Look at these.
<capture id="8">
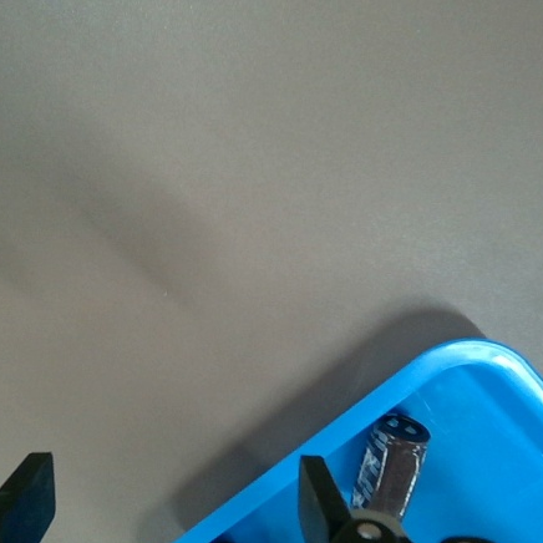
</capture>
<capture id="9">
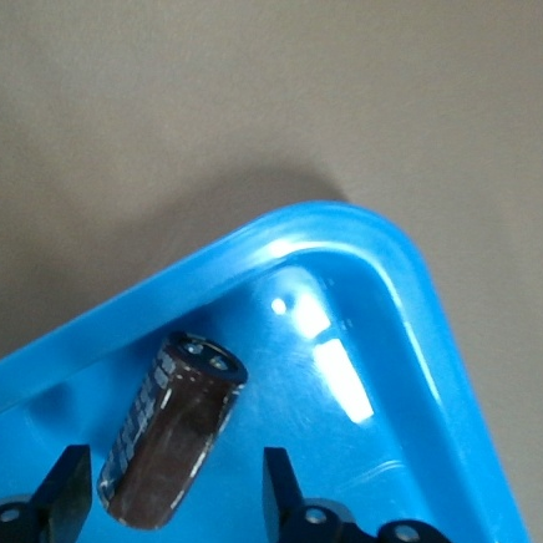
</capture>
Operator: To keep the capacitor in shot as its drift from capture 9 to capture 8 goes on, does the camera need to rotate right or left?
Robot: right
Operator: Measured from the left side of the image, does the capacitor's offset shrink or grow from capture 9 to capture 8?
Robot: grow
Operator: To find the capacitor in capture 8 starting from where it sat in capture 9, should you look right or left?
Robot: right
